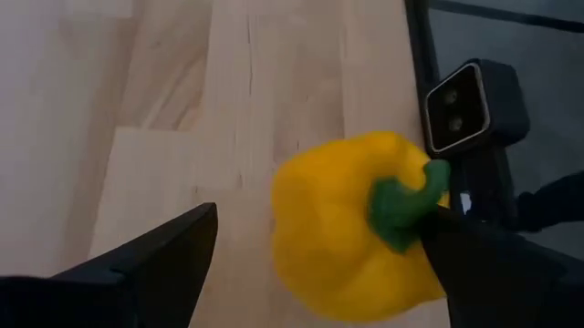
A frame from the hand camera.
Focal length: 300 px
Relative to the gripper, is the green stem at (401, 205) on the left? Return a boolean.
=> False
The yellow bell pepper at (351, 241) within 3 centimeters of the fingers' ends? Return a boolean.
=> True
